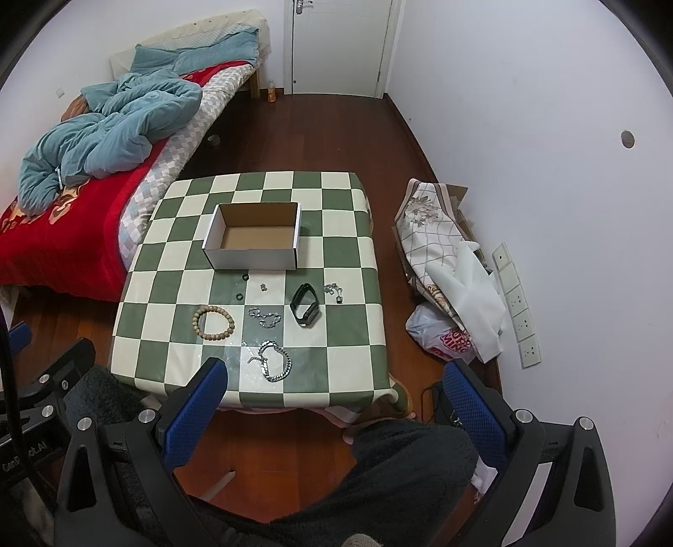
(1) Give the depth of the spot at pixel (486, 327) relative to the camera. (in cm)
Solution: 68.4 centimetres
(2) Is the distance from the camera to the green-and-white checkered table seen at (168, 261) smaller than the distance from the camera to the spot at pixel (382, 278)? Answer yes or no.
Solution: yes
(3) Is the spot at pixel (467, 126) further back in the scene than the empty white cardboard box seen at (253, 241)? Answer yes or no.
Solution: yes
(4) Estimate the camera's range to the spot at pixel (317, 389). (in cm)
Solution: 40.8 centimetres
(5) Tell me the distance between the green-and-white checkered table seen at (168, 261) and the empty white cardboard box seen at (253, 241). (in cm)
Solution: 20.8 centimetres
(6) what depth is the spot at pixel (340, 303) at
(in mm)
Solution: 487 millimetres
